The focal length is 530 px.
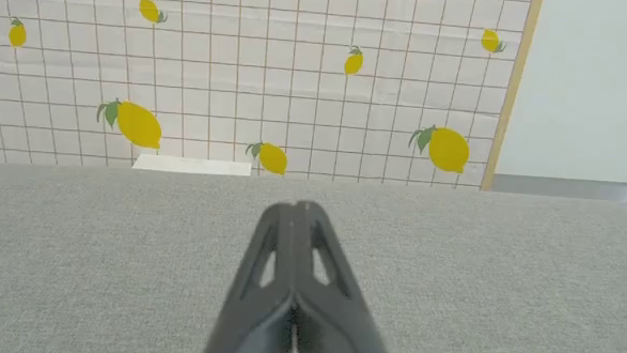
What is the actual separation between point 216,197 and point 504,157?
93.8 cm

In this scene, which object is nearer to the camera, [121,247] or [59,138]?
[121,247]

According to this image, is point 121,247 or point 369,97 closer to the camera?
point 121,247

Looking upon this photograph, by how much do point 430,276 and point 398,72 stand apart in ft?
2.12

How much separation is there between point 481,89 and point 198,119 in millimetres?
519

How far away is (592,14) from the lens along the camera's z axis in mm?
1077

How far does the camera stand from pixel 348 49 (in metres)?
0.92

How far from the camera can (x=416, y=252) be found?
37.5 cm

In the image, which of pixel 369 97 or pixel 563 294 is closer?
pixel 563 294

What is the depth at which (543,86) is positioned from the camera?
1.14 m

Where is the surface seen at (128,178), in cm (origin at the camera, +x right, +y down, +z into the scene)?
(-16.5, 0.1, 45.5)

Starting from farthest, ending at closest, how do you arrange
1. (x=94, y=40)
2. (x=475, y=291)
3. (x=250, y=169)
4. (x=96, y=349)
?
(x=250, y=169)
(x=94, y=40)
(x=475, y=291)
(x=96, y=349)

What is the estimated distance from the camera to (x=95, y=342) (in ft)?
0.88

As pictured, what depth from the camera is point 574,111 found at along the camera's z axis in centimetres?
117.3

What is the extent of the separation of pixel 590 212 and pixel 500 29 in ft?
1.74

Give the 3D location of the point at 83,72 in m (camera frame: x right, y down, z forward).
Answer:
(-0.412, -0.188, 0.908)

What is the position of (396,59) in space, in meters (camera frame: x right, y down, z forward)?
(0.146, -0.206, 0.932)

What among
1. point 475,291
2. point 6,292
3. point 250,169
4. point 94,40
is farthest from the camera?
point 250,169

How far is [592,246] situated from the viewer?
41.7 cm

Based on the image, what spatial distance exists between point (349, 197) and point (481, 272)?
135 millimetres

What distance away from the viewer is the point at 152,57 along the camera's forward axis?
0.90 meters

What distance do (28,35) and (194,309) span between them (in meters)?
0.79

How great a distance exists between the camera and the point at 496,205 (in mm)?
472
